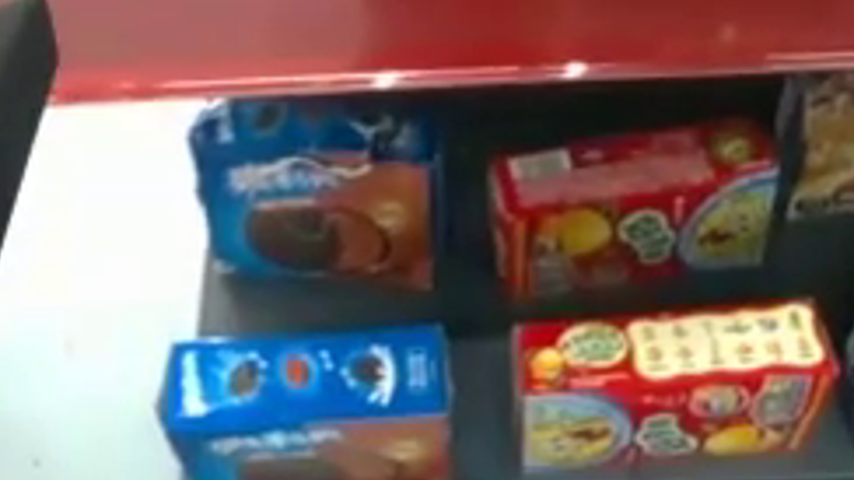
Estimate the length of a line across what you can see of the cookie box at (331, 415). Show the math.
Actual size ≈ 12.7 cm
Edge pixels: (162, 426), (449, 408)
Size in pixels = √((449 - 162)² + (426 - 408)²) = 288 px
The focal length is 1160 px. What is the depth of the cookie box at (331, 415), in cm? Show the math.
Distance from the camera = focal length × actual size / size in pixels = 1160 × 12.7 / 288 = 51.2 cm
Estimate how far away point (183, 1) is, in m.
0.260
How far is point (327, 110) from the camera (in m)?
0.580
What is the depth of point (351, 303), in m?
0.611
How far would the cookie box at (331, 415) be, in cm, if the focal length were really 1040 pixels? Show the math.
Distance from the camera = focal length × actual size / size in pixels = 1040 × 12.7 / 288 = 45.9 cm
